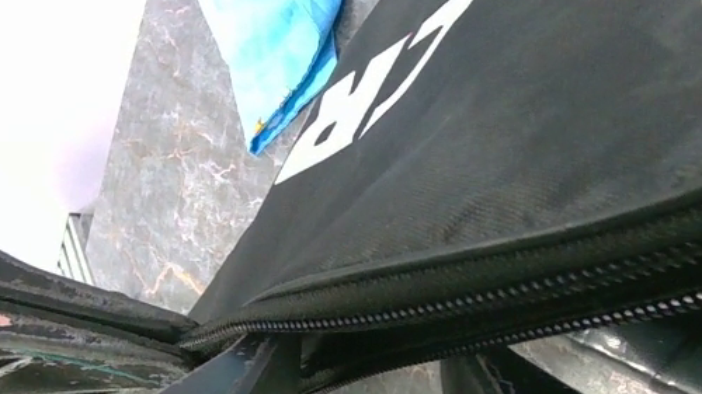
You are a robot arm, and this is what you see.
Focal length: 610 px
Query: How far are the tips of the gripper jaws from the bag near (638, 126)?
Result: Around 8.1 cm
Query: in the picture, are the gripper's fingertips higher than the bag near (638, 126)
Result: No
